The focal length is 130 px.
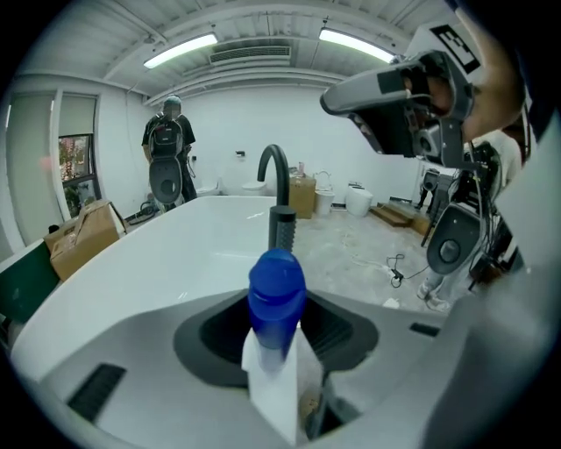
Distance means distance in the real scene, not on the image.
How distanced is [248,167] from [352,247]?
2.256m

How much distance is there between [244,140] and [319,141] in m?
1.431

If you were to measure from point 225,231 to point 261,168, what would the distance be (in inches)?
33.89

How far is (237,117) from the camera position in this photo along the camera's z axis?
2.050m

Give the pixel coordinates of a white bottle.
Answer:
[271,377]

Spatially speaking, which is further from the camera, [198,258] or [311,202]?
[311,202]

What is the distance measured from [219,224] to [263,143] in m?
1.950

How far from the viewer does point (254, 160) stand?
2.400 meters

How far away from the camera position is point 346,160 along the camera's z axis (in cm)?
235.1

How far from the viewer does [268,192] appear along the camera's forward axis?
261.7 centimetres

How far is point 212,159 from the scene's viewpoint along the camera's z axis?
93.12 inches

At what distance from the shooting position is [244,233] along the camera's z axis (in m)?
1.070

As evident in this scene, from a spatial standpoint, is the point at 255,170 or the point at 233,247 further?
the point at 255,170

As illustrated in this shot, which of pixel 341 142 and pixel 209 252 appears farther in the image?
pixel 341 142

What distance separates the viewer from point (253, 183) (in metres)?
2.224

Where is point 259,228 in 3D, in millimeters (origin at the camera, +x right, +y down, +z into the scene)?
(-162, 44, 1056)

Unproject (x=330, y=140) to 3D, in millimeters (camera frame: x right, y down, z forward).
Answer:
(994, -1582, 2206)

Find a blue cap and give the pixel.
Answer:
(276,294)

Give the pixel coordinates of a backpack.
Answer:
(168, 158)

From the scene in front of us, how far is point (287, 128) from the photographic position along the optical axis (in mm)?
2140
